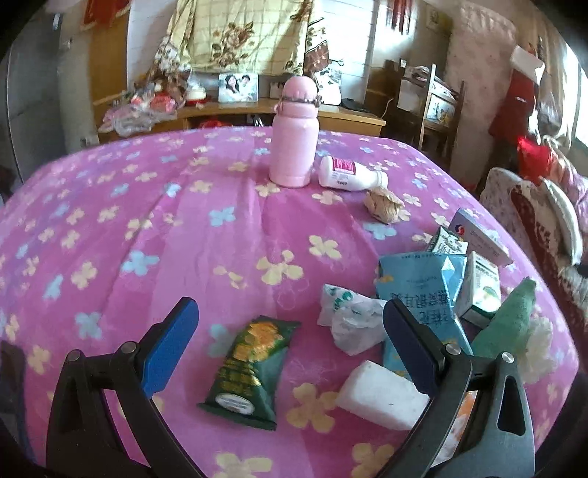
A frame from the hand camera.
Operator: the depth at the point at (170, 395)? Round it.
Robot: About 5 in
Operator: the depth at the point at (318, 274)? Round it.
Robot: About 9 in
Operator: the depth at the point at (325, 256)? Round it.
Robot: About 10 in
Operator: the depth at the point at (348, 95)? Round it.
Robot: About 55 in
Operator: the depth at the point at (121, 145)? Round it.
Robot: About 19 in
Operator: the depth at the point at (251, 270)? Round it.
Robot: About 9 in
